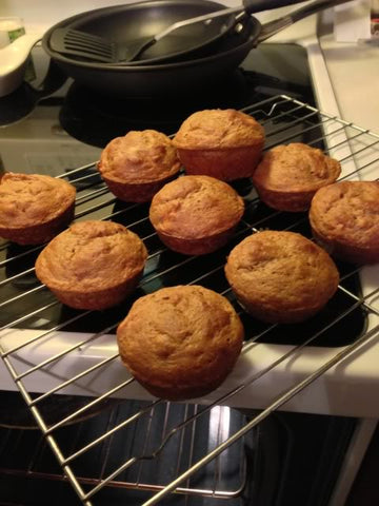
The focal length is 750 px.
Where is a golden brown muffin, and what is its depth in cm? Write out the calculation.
Position in the image: (180, 342)
Edges: (120, 353), (242, 328)
Size in the image = √((242 - 120)² + (353 - 328)²) = 125 px
Physical size ≈ 7.3 cm
Depth = focal length × physical size / size in the image = 750 × 7.3 / 125 = 43.8 cm
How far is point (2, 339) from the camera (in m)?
0.464
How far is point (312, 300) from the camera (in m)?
0.460
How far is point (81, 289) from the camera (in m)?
0.473
